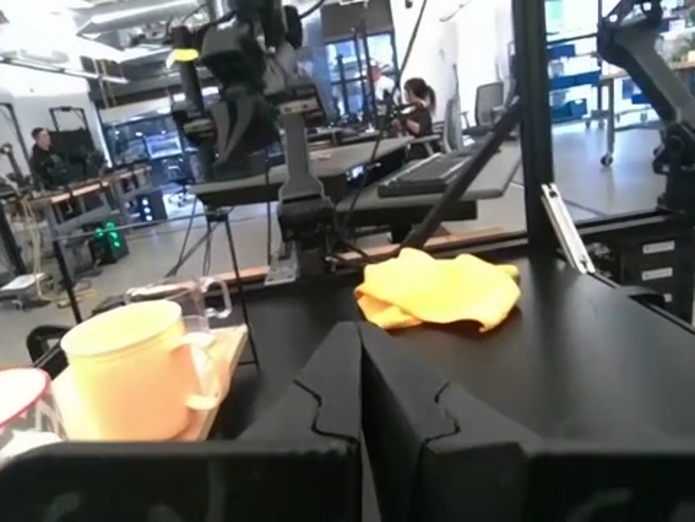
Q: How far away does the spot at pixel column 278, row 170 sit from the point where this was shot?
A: Roughly 1116 millimetres from the viewpoint.
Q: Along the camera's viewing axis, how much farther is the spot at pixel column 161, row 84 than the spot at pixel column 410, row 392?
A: My estimate is 4611 millimetres.
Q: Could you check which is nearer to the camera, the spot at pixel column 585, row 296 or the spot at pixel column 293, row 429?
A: That's the spot at pixel column 293, row 429.
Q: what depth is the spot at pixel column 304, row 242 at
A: Close to 745 millimetres.
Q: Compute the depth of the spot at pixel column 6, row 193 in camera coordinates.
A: Roughly 3590 millimetres from the viewpoint.
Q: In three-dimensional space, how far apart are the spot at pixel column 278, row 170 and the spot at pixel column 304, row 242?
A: I get 427 millimetres.
